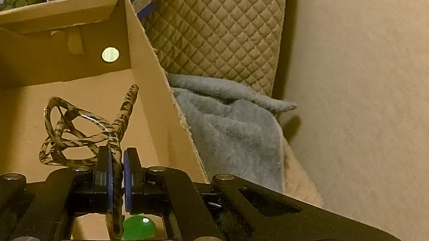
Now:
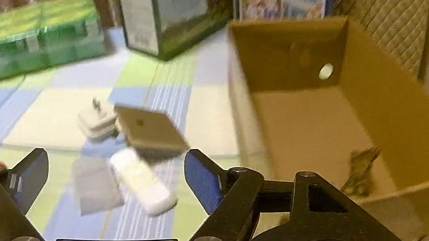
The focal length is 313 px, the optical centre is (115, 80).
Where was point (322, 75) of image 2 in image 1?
[107, 59]
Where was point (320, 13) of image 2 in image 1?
out of view
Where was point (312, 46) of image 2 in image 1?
[79, 29]
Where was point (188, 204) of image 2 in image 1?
out of view
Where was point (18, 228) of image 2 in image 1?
on the gripper
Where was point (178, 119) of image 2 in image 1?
out of view
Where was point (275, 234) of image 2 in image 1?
on the gripper
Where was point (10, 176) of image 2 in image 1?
on the gripper
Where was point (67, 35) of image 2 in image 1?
out of view
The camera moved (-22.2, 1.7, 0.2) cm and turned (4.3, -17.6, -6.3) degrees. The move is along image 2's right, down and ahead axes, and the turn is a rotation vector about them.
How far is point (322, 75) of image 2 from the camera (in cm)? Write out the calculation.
Match in image 1: (107, 59)
Lens distortion: too large to triangulate
Depth by eye ~ 44.5 cm
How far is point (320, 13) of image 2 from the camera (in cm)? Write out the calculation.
Match in image 1: out of view, so can't triangulate
Depth by eye ~ 52.0 cm
